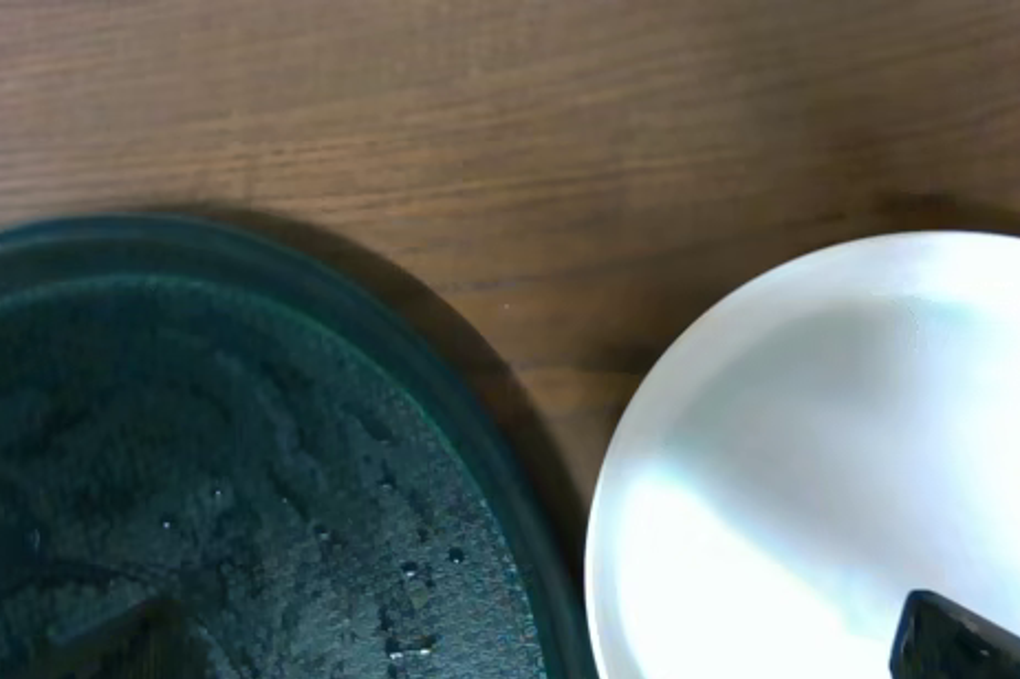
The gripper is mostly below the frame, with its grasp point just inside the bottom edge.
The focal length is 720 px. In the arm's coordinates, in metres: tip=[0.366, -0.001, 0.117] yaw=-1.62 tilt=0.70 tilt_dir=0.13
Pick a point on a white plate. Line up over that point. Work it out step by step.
White plate: pixel (937, 417)
Where the gripper would land: (583, 618)
Gap right in the image ≈ 0.103 m
Gap up in the image ≈ 0.056 m
Image right, in the arm's axes = (cos(yaw), sin(yaw)) = (cos(-1.62), sin(-1.62)) = (-0.049, -0.999)
Image up, in the arm's axes = (-sin(yaw), cos(yaw)) = (0.999, -0.049)
Move = gap right × image right + gap up × image up = 0.103 × (-0.049, -0.999) + 0.056 × (0.999, -0.049) = (0.051, -0.106) m
Goal = tip + move = (0.366, -0.001) + (0.051, -0.106) = (0.417, -0.107) m
Length of the move = √(0.051² + (-0.106)²) = 0.118 m
Lined up to begin with (within 0.02 m)? 0.118 ≥ 0.02, so no
